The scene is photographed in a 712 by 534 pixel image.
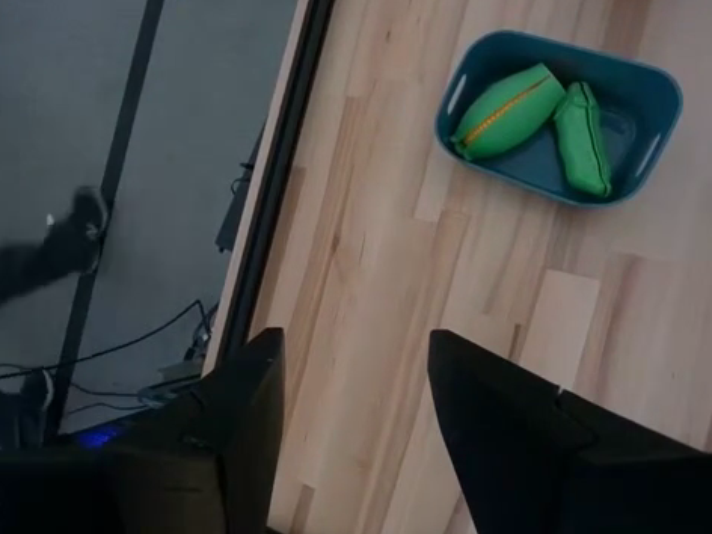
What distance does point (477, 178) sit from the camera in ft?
1.463

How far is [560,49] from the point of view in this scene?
0.381 m

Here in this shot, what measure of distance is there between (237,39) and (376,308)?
1352mm

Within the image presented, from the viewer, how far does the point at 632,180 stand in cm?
38.0

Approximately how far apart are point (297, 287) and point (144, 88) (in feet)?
4.702

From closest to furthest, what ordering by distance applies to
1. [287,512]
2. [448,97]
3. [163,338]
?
[448,97] < [287,512] < [163,338]

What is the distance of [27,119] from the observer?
172.0 cm

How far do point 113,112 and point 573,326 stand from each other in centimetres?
168.0

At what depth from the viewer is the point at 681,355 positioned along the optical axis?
395 mm

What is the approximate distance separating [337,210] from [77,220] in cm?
148.8

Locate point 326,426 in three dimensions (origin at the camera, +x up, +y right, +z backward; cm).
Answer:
(-15.2, -2.9, -46.4)

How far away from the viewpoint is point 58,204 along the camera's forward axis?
1.649m

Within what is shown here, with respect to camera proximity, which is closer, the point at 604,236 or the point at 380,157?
the point at 604,236

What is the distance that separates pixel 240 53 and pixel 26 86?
91.6 cm

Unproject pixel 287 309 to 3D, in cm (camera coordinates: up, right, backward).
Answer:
(-4.3, -7.0, -48.4)

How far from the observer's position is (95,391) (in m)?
1.543

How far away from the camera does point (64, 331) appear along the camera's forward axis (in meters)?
1.598

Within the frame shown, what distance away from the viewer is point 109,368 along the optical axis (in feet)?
5.041

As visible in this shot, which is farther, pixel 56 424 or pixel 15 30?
pixel 15 30

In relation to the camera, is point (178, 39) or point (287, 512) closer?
point (287, 512)

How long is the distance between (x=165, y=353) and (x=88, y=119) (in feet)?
2.891

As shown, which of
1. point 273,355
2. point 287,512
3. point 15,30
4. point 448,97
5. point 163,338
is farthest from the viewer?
point 15,30

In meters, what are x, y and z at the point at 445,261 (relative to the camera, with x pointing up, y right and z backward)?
(0.005, 0.079, -0.448)
